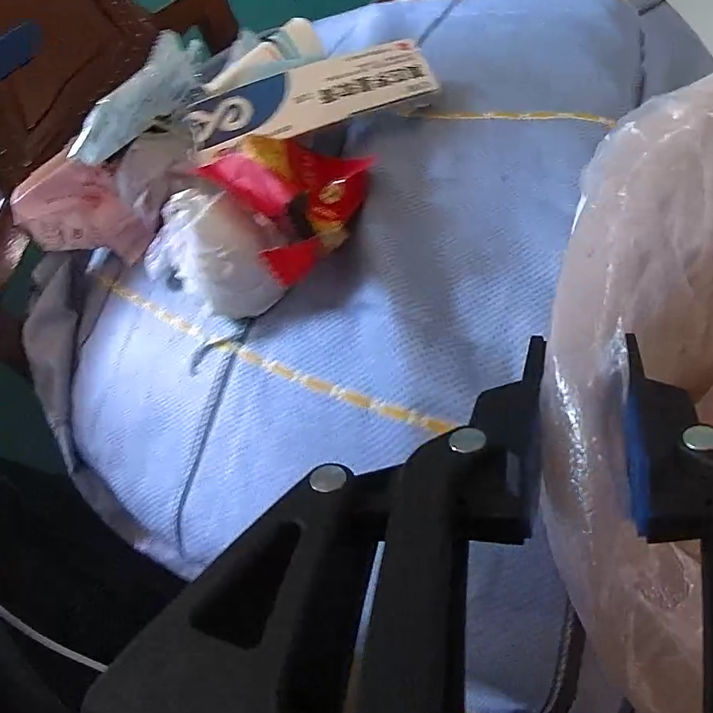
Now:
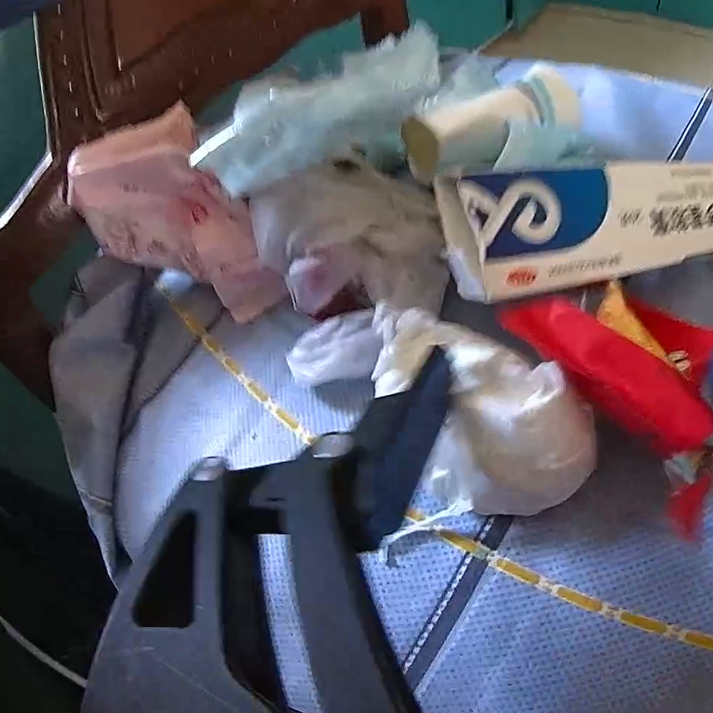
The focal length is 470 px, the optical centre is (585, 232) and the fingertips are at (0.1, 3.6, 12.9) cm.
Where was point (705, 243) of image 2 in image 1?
[375, 100]
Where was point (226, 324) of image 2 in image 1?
[124, 271]
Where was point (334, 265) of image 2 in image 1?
[154, 192]
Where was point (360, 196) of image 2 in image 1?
[164, 145]
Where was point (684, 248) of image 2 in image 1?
[352, 107]
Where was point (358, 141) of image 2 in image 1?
[160, 113]
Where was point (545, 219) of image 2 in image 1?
[241, 115]
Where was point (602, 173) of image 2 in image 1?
[283, 75]
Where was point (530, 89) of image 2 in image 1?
[275, 38]
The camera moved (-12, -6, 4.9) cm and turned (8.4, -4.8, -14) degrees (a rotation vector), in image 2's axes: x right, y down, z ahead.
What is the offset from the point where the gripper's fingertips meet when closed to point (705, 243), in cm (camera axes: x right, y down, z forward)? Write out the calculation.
Match in image 1: (375, 100)
Lens distortion: too large to triangulate
Depth ~ 17.9 cm
Right of the camera = (x - centre x) * depth / focal length = (705 - 585) * 17.9 / 470 = 4.6 cm
Down from the camera = (y - centre y) * depth / focal length = (243 - 232) * 17.9 / 470 = 0.4 cm
From the fingertips = (right, down, depth) - fingertips = (4.6, 0.4, 17.9) - (0.1, 3.6, 12.9) = (4.5, -3.2, 5.0) cm
Between the fingers? no
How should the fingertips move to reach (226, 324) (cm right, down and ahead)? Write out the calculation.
Match in image 1: (124, 271)
Lens distortion: too large to triangulate
Depth ~ 17.1 cm
Right of the camera ~ -17.0 cm
Down from the camera ~ 4.4 cm
From the fingertips = (right, down, depth) - fingertips = (-17.0, 4.4, 17.1) - (0.1, 3.6, 12.9) = (-17.1, 0.8, 4.2) cm
Between the fingers? no
